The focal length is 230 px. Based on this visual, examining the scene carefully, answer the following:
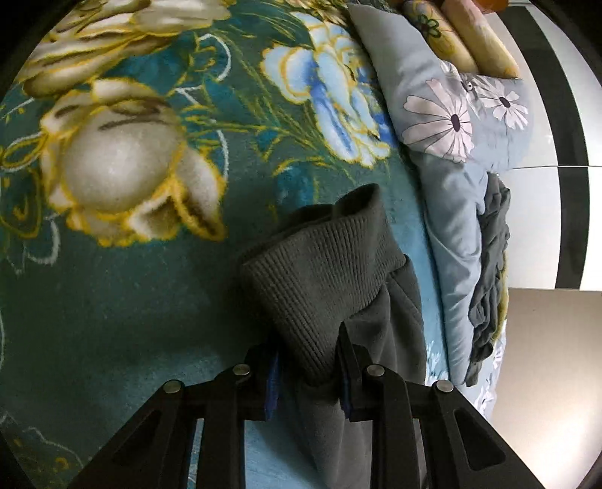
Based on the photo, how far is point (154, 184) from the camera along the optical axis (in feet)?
0.280

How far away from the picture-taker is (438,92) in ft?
0.577

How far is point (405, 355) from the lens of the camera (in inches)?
6.03

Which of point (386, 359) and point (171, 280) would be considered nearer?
point (171, 280)

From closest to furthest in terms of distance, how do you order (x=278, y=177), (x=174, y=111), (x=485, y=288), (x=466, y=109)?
1. (x=174, y=111)
2. (x=278, y=177)
3. (x=466, y=109)
4. (x=485, y=288)

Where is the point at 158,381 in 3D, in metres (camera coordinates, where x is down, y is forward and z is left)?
(0.056, 0.084, 0.070)

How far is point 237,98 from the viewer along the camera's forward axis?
0.109m

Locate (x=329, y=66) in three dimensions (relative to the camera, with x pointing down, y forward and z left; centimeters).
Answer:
(-18.6, 15.7, -2.2)

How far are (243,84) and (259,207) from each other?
8.4 centimetres

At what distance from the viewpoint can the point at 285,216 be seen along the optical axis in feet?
0.434

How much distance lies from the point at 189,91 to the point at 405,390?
6.63 inches

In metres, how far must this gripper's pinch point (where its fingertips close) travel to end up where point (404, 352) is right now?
0.084

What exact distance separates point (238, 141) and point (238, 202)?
0.036 meters

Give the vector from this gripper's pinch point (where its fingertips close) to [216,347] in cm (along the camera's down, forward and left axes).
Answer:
(0.7, -2.6, 4.4)

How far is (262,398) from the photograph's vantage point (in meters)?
0.065

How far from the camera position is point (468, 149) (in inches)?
8.69

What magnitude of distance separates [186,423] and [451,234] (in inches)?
11.43

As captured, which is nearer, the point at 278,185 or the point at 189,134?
the point at 189,134

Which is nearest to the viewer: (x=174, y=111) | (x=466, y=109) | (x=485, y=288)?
(x=174, y=111)

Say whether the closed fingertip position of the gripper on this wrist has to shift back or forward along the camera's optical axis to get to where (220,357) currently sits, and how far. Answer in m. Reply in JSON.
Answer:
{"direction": "back", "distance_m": 0.025}

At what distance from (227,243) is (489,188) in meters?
0.425

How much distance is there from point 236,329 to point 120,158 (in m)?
0.103

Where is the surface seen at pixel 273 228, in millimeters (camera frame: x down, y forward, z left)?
(-20, 127, 17)

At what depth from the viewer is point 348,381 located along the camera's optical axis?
0.242 ft

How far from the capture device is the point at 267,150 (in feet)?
0.408

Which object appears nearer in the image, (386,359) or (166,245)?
(166,245)

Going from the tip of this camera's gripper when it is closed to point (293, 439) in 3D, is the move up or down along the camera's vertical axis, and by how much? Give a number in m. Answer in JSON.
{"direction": "down", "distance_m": 0.086}
